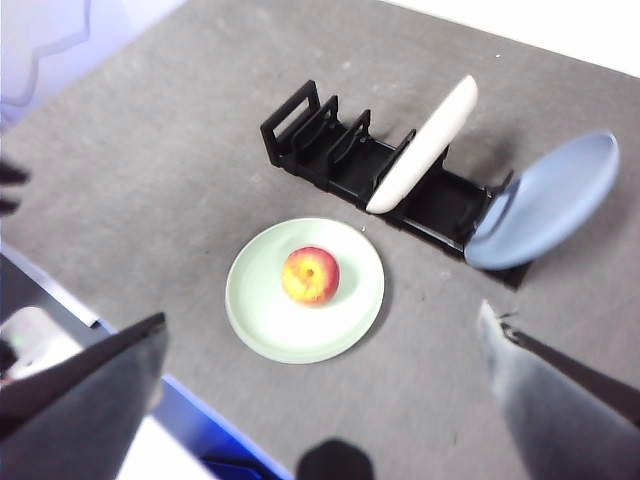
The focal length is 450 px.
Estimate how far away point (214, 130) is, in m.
0.749
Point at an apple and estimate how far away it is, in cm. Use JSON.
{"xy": [311, 275], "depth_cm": 52.8}
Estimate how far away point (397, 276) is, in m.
0.581
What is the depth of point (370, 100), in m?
0.754
